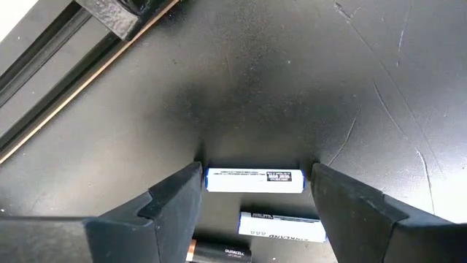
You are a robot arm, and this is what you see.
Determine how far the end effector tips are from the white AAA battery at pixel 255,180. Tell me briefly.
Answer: The white AAA battery at pixel 255,180 is 0.3 cm away.
